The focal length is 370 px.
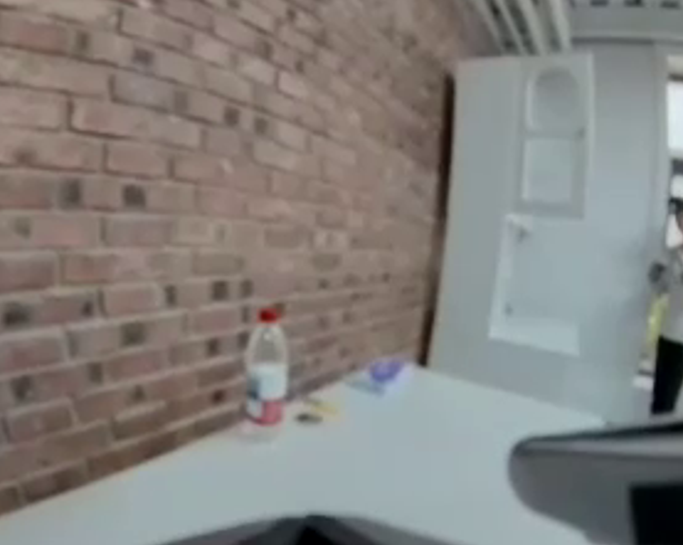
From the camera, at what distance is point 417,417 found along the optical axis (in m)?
0.715

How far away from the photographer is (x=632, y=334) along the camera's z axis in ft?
6.619

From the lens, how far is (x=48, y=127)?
426mm

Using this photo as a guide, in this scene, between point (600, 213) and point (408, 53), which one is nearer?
point (408, 53)

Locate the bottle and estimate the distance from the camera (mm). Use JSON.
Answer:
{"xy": [267, 376], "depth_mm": 544}

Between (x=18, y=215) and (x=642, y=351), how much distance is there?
2.859 metres

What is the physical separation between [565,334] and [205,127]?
6.016ft

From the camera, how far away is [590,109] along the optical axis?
1258 millimetres

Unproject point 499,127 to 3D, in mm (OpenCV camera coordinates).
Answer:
(631, -590, 1440)

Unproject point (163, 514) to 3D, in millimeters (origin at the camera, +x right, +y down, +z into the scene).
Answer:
(-214, 292, 360)

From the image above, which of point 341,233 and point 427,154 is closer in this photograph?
point 341,233

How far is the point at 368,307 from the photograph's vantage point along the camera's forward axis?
4.024ft

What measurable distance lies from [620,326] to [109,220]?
8.613ft

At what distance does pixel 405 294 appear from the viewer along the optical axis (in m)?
1.461

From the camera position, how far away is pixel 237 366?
2.548 feet

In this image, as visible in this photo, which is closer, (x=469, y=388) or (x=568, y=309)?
(x=469, y=388)

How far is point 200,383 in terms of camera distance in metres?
0.693

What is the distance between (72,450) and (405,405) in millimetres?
655
